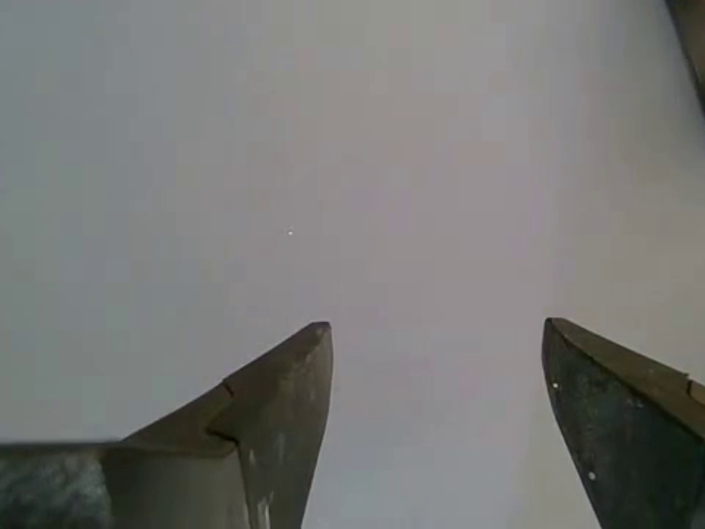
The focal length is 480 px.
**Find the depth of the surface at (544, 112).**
261 mm.

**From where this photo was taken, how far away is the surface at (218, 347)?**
225 mm.

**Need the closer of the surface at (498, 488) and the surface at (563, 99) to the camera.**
The surface at (498, 488).

